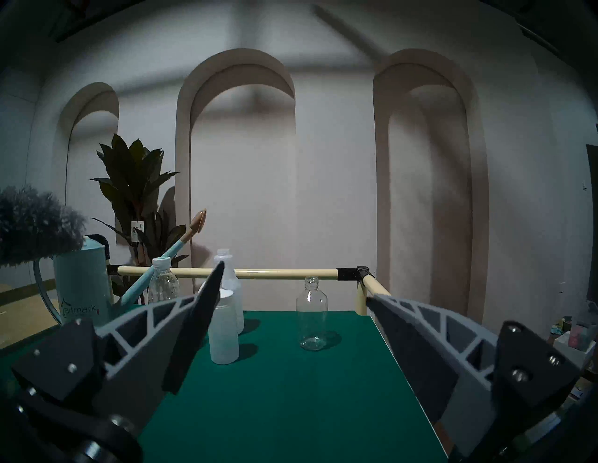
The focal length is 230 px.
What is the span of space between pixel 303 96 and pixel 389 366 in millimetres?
1497

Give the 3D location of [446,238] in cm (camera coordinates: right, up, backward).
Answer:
(109.3, -5.2, -156.6)

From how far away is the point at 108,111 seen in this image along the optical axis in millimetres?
1611

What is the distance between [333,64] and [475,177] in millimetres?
1266

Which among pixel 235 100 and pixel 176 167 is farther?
pixel 235 100

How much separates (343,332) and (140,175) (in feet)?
4.47

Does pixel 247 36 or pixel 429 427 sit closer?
pixel 429 427

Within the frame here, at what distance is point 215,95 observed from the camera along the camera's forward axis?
1586mm

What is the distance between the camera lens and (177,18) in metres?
1.38

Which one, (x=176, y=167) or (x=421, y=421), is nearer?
(x=421, y=421)

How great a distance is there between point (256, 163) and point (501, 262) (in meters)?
1.84

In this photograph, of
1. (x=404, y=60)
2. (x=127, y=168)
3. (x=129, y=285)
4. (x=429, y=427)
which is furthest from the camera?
(x=404, y=60)

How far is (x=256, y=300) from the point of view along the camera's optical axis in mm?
1610

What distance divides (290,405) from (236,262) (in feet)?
4.65

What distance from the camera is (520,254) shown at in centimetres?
133.6

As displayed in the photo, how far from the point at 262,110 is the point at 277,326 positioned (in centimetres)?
152.5

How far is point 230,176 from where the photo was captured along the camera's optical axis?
1612 millimetres

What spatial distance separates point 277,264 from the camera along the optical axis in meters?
1.62

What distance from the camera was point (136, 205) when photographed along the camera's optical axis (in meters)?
1.29

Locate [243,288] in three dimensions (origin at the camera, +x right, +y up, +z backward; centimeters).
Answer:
(-37.5, -41.1, -161.8)

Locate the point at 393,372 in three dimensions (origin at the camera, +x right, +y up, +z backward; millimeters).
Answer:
(159, -231, -342)

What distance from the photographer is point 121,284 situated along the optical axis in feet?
4.31

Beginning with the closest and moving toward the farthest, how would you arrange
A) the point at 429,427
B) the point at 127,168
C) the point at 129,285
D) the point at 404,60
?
the point at 429,427 < the point at 127,168 < the point at 129,285 < the point at 404,60
